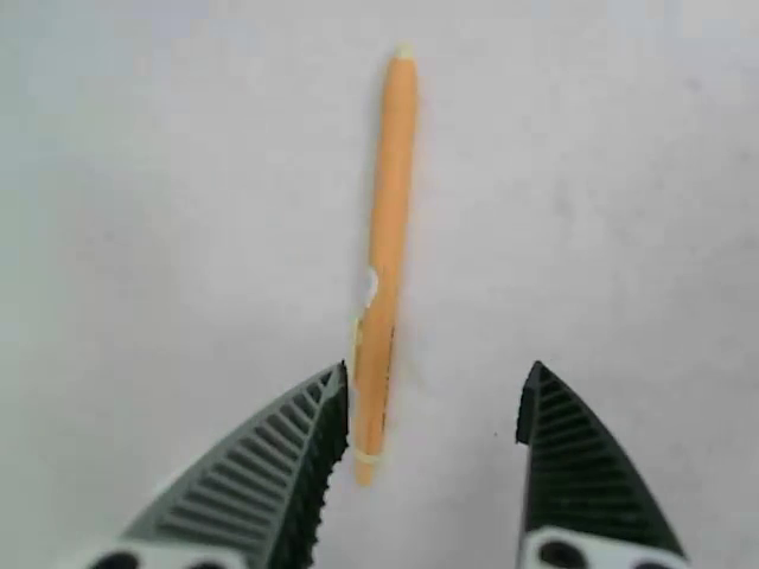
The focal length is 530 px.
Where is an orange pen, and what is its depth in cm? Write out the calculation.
Position in the image: (387, 225)
Edges: (358, 482), (406, 49)
Span in the image = sqrt((406 - 358)^2 + (482 - 49)^2) = 436 px
True span: about 15.1 cm
Depth = focal length * true span / span in the image = 530 * 15.1 / 436 = 18.4 cm
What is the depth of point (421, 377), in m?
0.187
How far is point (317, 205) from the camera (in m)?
0.187
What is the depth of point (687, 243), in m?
0.161
